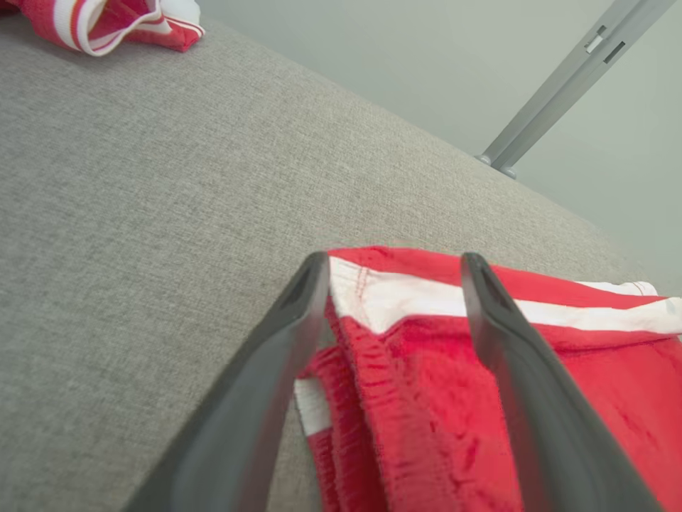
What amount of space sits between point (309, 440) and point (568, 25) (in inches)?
23.96

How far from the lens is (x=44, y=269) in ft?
0.41

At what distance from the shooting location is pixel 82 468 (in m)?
0.10

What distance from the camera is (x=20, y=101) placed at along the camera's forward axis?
0.16m

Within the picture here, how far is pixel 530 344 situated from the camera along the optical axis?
0.229 ft

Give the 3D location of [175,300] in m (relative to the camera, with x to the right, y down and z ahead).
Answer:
(-0.060, 0.016, 0.135)

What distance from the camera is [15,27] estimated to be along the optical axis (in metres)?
0.18

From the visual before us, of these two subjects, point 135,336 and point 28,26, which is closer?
point 135,336

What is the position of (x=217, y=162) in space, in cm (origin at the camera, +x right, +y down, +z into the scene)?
(-6.1, -4.7, 18.0)

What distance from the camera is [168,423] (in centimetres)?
11.5

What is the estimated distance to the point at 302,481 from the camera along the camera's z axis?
11.8 cm

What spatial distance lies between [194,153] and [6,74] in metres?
0.09

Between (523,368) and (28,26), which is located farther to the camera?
(28,26)

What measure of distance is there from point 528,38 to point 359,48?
10.02 inches

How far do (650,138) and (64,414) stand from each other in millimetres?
803

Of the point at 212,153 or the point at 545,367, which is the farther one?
the point at 212,153

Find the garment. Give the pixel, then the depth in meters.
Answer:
(640, 398), 0.195 meters

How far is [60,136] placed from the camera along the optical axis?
0.514 ft
